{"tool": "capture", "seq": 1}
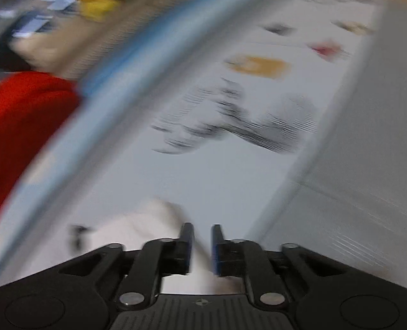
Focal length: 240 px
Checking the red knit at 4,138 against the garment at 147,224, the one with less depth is the garment.
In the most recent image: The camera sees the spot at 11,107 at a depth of 468 millimetres.
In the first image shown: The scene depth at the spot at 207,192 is 288 millimetres.
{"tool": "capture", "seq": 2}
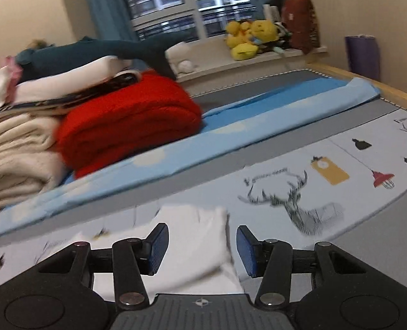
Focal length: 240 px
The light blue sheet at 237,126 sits 844 millimetres from the camera.
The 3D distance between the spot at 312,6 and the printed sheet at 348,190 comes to 1292 millimetres.
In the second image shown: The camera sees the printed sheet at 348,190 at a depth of 476 millimetres.
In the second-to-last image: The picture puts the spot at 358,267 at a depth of 167 millimetres.
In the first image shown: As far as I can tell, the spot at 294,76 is 346 millimetres from the camera.
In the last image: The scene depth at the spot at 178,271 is 428 millimetres.
